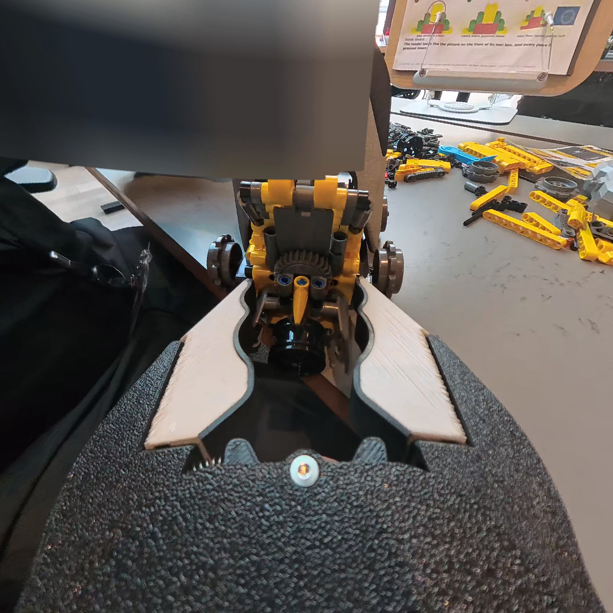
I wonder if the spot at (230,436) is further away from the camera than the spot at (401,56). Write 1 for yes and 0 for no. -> 0
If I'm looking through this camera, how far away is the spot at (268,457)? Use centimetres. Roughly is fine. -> Roughly 12 cm.
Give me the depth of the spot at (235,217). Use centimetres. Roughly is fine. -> Roughly 27 cm.
